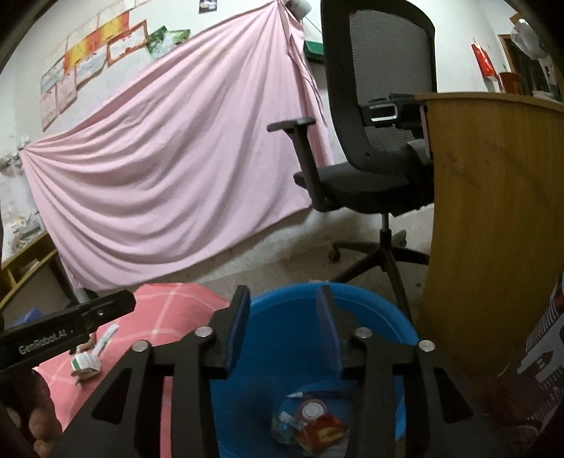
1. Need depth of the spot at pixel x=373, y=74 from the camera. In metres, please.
0.345 metres
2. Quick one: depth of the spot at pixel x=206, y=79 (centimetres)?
74.7 centimetres
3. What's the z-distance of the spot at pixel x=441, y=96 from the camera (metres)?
0.254 metres
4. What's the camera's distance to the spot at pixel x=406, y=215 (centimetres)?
123.0 centimetres
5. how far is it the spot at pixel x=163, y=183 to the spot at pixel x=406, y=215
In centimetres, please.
141.5 centimetres
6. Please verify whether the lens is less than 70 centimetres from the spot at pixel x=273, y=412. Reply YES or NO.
YES
